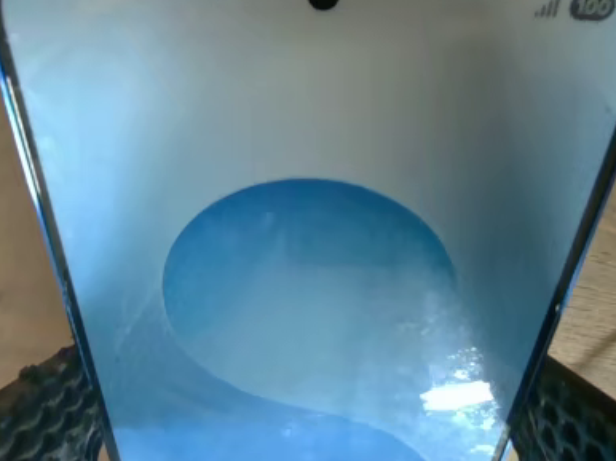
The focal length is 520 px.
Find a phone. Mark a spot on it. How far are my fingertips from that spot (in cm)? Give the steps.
Where the fingertips would meet: pixel (313, 377), depth: about 9.5 cm
Phone: pixel (323, 115), depth: about 6.1 cm
Ahead = object depth - fingertip depth = 6.1 - 9.5 = -3.4 cm
Right of the fingertips: about 0.2 cm
Down from the fingertips: about -4.3 cm
Distance = sqrt(ahead^2 + right^2 + down^2) = sqrt((-3.4)^2 + 0.2^2 + (-4.3)^2) = 5.5 cm
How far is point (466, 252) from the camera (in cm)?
7.0
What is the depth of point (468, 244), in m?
0.070
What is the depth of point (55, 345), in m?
0.147
